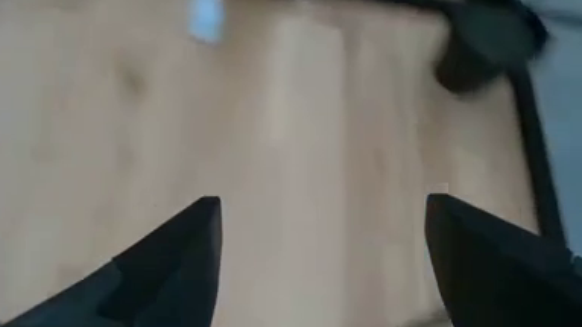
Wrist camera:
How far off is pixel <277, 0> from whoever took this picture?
approximately 66.1 centimetres
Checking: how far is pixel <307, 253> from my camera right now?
approximately 52.4 centimetres
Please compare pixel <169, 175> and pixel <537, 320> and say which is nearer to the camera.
pixel <537, 320>
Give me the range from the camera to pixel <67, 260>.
approximately 47.1 centimetres
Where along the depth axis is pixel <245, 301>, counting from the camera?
approximately 49.1 centimetres
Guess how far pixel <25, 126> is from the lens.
approximately 51.5 centimetres
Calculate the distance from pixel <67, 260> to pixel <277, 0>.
approximately 41.8 centimetres
